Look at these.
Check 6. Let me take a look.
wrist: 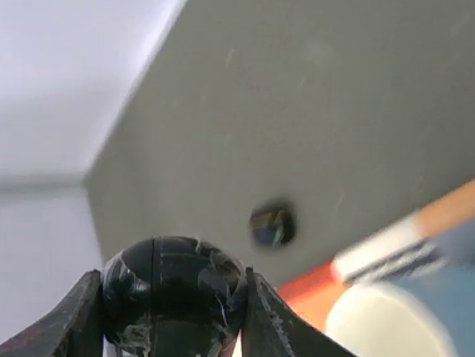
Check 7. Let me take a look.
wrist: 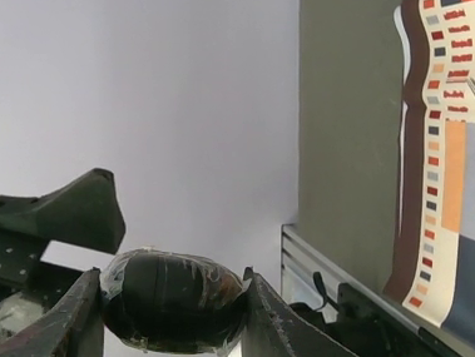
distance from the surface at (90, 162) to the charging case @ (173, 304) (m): 0.639
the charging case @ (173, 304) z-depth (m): 0.118
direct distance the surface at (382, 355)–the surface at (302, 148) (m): 0.326
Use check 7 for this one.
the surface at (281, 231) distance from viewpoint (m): 0.842
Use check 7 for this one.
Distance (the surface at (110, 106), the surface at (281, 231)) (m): 0.348
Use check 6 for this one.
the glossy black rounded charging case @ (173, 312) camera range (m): 0.120
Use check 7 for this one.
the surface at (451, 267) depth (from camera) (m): 0.455
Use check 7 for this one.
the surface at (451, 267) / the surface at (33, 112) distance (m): 0.563
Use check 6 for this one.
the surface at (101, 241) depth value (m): 0.953
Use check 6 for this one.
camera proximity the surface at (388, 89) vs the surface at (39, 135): surface at (388, 89)
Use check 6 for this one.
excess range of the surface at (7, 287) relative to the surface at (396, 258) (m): 0.522
